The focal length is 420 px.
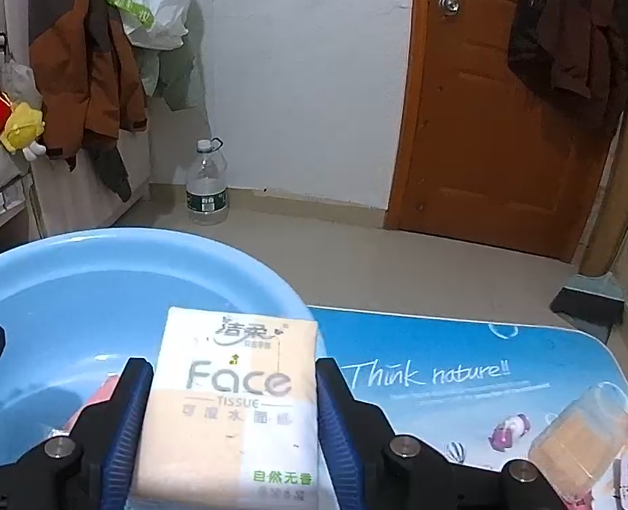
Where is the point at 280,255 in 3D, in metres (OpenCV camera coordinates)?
(-0.118, 0.002, 1.451)

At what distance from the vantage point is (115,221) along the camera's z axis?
1.51 m

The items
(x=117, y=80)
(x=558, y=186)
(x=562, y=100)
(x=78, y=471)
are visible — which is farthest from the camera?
(x=558, y=186)

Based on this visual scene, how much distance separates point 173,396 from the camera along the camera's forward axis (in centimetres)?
9.9

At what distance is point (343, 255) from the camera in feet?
4.90

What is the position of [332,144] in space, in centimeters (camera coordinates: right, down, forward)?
(7.8, -41.7, 153.4)

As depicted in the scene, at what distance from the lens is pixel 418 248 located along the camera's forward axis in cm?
159.2

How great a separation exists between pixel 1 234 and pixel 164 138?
83.3 cm

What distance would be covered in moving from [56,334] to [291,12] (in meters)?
1.37

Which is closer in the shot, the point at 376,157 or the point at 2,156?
the point at 2,156

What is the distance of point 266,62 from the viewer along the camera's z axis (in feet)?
4.53

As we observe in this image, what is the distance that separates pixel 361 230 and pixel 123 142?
96.8cm

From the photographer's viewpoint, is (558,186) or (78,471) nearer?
(78,471)

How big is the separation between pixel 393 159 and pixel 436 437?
4.526 feet

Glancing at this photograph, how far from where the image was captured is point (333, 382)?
10.5cm

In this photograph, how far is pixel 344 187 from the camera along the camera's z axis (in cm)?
163.1

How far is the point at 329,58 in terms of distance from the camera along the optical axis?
4.452 ft
